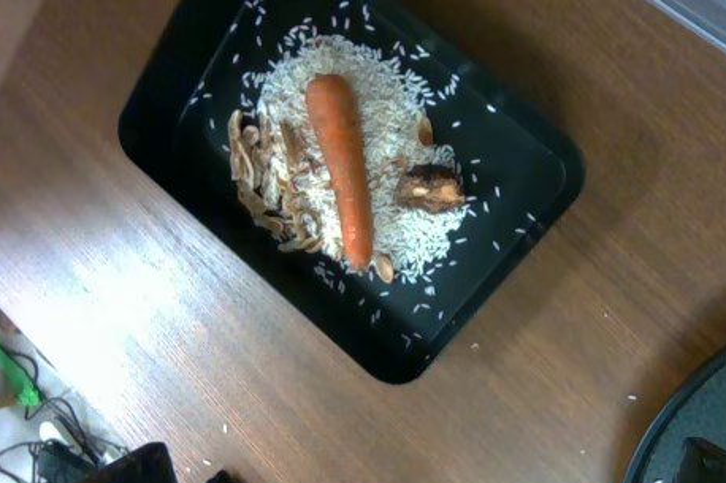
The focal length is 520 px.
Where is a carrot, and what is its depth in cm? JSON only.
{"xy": [330, 100], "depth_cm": 31.8}
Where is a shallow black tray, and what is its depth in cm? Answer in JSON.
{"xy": [191, 92], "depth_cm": 37.2}
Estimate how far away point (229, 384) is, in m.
0.410
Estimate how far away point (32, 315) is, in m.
0.450
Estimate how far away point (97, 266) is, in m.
0.423
